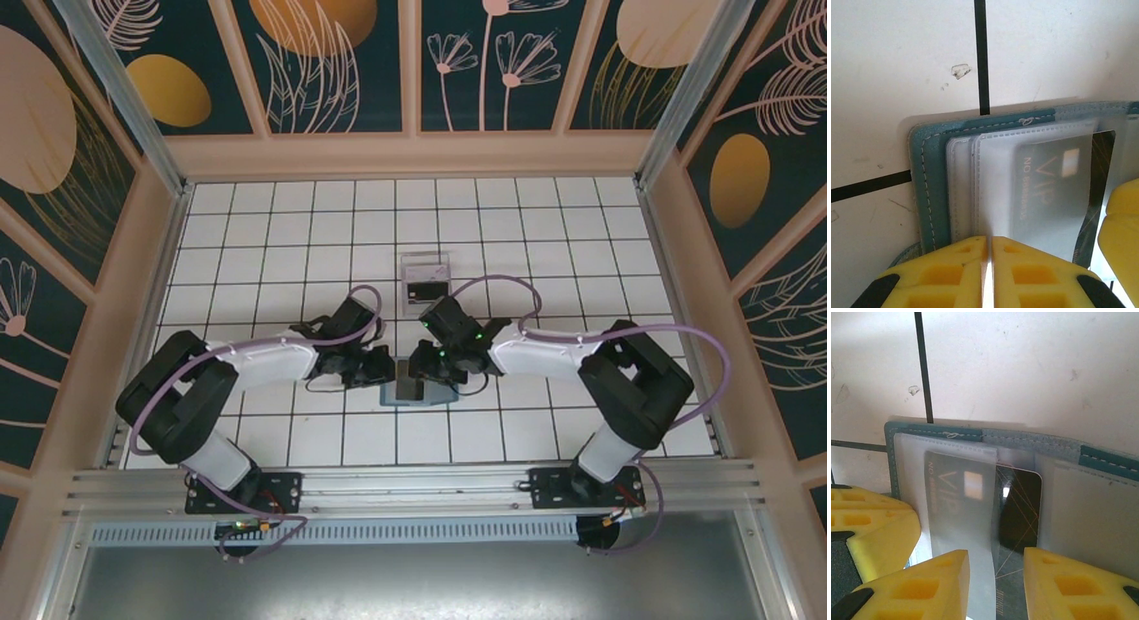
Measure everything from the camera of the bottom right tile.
To be aimed dead at the dark card at pixel (1019, 511), I should move in my camera view up.
The off-center distance of the dark card at pixel (1019, 511) from the gripper centerline is 0.9 cm to the right.
The forward offset of the dark card at pixel (1019, 511) from the gripper's fingertips along the gripper's axis is 1.1 cm.
